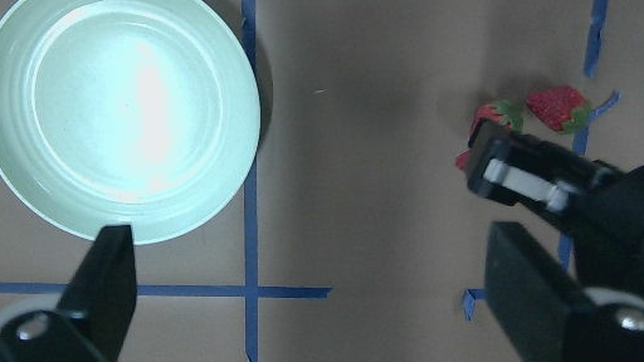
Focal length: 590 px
If you swept your gaze across the photo from one side edge to the other, which edge, right or left, should you start from to reach the strawberry at pixel <560, 107> as early as possible?

Right.

If this photo were mirrored side-to-side, on which side of centre would the strawberry at pixel <560, 107> be: left or right?

Left.

